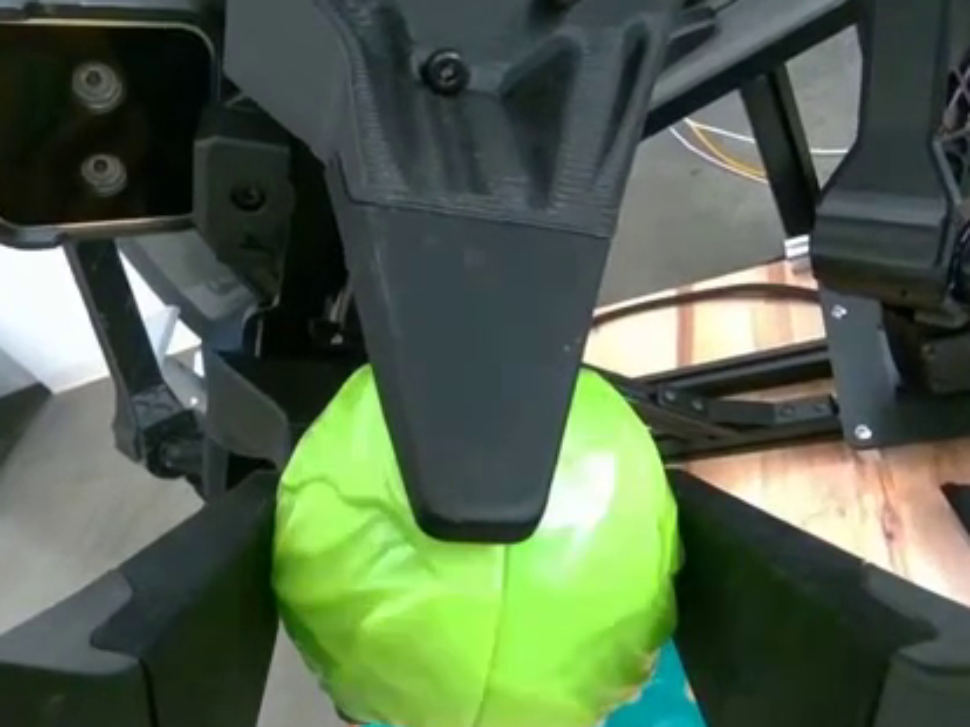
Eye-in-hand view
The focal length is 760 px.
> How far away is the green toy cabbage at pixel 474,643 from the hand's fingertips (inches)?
Approx. 1.1 inches
